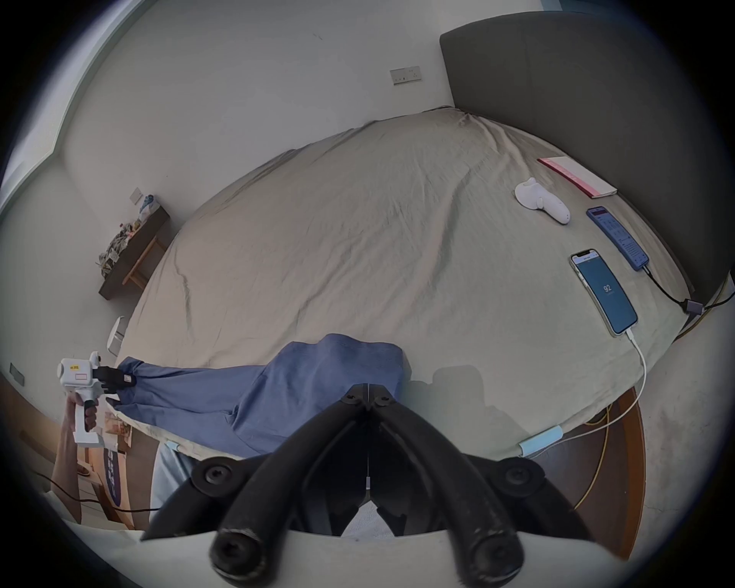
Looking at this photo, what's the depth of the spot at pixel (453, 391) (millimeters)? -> 209 mm
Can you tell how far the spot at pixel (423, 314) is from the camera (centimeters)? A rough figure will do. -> 28 cm
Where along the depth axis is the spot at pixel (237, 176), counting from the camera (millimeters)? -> 1198 mm
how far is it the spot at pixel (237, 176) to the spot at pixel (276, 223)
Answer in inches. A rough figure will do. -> 44 in
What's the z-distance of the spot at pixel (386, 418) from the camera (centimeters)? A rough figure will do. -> 8 cm
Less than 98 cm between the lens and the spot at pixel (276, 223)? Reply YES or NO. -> YES
